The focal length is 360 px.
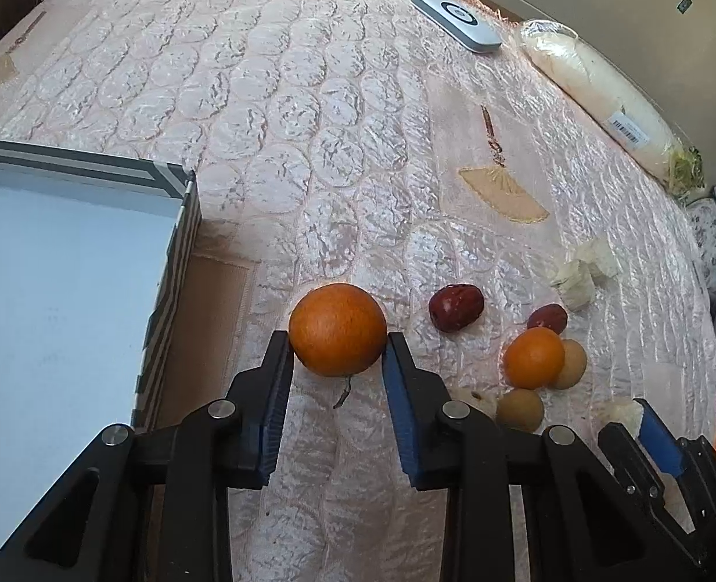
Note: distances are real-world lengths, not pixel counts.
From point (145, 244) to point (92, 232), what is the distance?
2.8 centimetres

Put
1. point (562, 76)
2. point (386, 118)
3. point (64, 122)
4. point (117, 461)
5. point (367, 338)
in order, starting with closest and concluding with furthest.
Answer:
point (117, 461), point (367, 338), point (64, 122), point (386, 118), point (562, 76)

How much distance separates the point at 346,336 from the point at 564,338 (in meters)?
0.159

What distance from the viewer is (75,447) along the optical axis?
0.098m

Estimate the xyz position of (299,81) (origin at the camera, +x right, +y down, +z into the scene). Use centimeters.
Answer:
(-3.4, -12.7, 19.0)

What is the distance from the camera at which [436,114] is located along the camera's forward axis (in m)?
0.220

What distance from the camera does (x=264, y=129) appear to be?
0.561ft

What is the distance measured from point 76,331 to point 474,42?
364mm

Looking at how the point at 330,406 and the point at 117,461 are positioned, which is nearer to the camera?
the point at 117,461

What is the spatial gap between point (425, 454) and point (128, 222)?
0.143m

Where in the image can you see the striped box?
(172, 298)

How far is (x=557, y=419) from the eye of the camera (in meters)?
0.176

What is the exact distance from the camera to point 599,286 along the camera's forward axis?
0.225m

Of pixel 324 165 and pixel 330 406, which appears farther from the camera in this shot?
pixel 324 165

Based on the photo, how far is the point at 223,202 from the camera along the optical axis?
0.151 metres

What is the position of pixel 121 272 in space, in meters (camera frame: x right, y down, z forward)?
(-0.097, -0.006, 0.124)

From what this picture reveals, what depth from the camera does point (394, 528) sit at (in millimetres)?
132

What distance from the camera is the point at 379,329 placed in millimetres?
114

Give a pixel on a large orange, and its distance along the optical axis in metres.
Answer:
(337, 327), 0.107 metres
